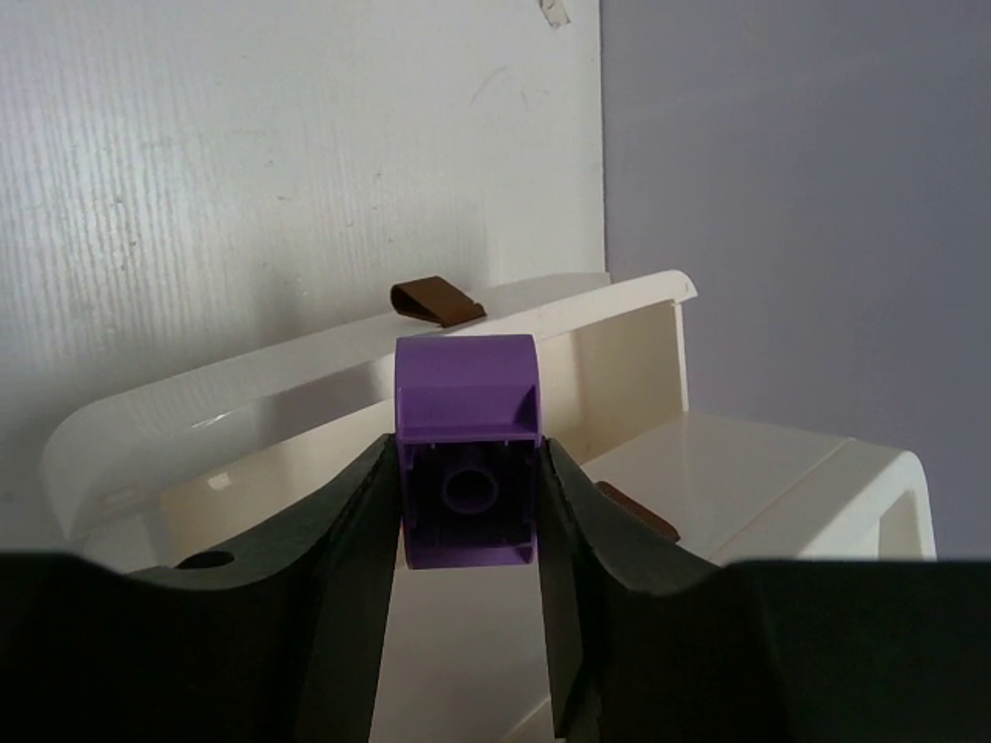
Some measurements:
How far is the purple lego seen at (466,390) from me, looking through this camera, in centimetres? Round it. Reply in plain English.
Roughly 13 cm.

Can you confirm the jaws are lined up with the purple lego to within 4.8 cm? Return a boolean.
True

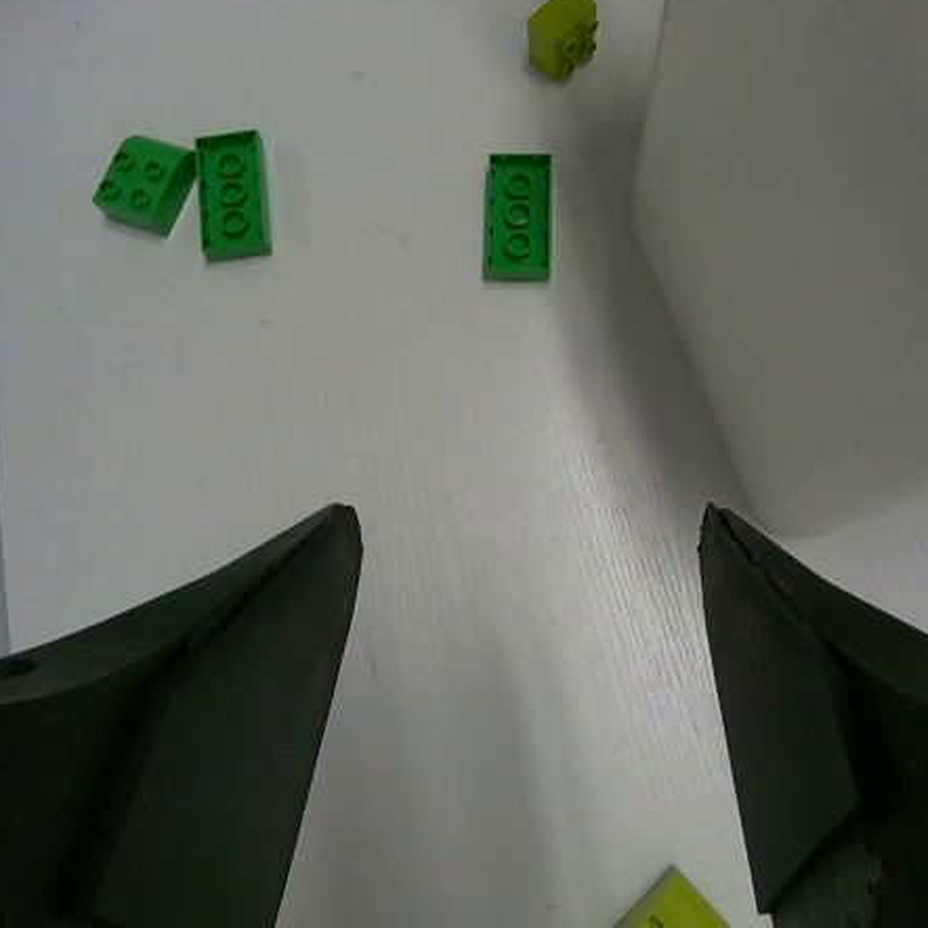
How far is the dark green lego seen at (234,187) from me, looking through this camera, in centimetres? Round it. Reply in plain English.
Roughly 41 cm.

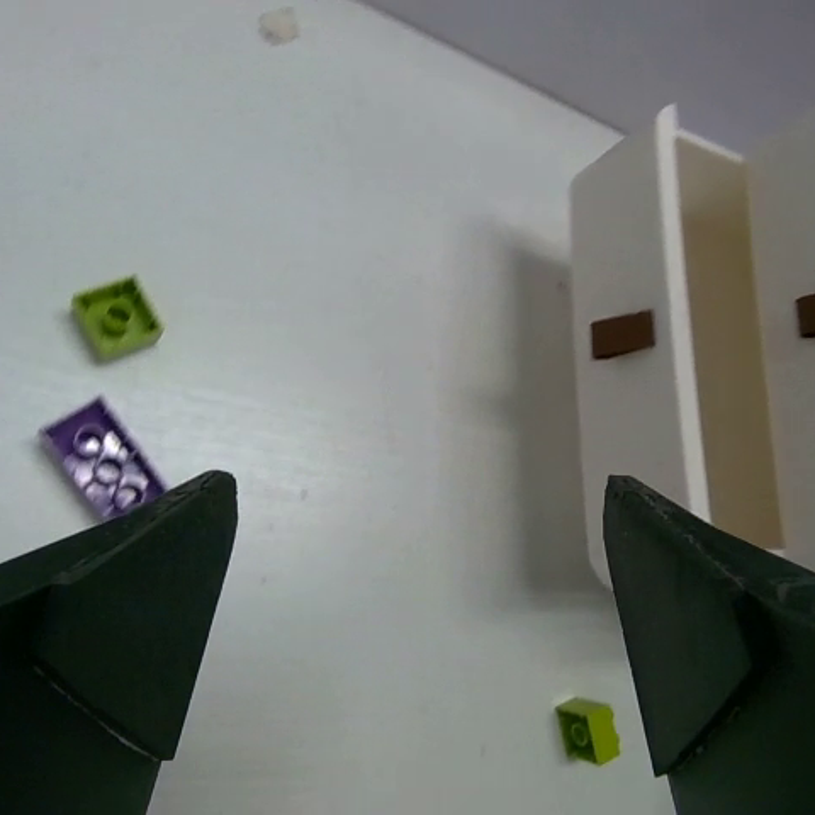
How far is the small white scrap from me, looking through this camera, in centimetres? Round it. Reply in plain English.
Roughly 43 cm.

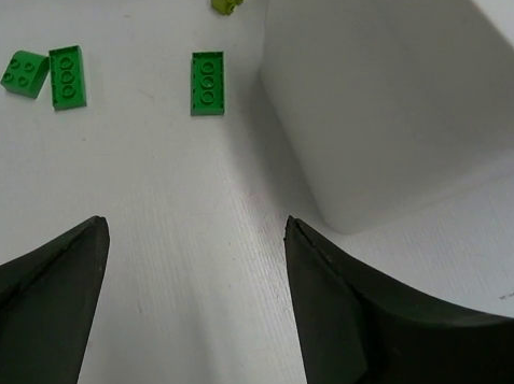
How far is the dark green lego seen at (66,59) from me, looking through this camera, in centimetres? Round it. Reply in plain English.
Roughly 43 cm.

